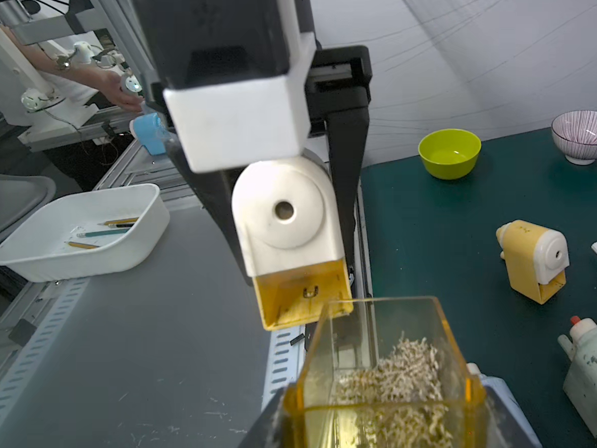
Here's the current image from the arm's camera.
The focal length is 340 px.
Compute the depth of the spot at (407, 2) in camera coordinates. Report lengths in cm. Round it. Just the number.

54

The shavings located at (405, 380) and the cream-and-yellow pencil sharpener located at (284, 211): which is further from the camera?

cream-and-yellow pencil sharpener

